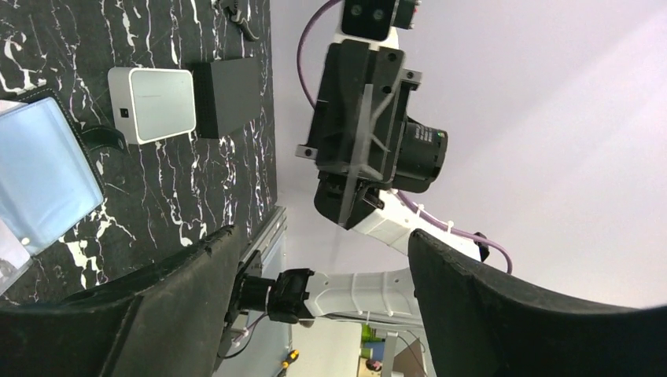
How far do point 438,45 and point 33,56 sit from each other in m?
0.641

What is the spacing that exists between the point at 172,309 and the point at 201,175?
42.3 centimetres

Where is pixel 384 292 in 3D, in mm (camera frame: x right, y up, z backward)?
(89, -159, -534)

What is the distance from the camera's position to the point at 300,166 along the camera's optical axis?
0.827 meters

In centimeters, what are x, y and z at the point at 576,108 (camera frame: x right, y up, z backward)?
(48.7, 16.2, -65.5)

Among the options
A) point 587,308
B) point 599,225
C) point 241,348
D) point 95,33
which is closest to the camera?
point 587,308

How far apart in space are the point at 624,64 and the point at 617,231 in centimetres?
34.6

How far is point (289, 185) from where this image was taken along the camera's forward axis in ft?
2.816

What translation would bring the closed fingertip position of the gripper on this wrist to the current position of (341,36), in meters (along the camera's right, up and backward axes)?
(0.014, 0.148, -0.134)

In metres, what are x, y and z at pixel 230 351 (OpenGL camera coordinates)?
(-0.180, -0.295, -0.624)

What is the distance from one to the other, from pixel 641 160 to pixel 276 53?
76.8 centimetres

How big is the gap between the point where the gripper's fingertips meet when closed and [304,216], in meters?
0.754

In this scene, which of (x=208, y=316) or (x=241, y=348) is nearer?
(x=208, y=316)

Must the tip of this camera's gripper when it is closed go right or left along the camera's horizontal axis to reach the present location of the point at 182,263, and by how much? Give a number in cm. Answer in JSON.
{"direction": "left", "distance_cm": 4.0}

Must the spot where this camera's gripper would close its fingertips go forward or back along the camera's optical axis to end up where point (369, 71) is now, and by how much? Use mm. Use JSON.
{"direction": "forward", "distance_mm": 104}

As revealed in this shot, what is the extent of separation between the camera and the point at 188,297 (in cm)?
9.5

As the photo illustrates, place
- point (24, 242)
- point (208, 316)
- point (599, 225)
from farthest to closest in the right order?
point (599, 225) → point (24, 242) → point (208, 316)

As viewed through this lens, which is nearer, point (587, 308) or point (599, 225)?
point (587, 308)

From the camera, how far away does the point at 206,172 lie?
1.620 feet

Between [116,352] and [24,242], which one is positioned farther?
[24,242]

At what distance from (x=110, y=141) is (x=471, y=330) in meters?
0.317

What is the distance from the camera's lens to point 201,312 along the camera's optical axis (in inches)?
4.13

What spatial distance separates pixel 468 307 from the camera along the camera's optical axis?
3.35 inches

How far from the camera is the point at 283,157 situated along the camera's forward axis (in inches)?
32.41

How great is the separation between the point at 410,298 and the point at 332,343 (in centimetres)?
70.8

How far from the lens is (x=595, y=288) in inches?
31.02

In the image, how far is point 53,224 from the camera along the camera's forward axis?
0.255 meters
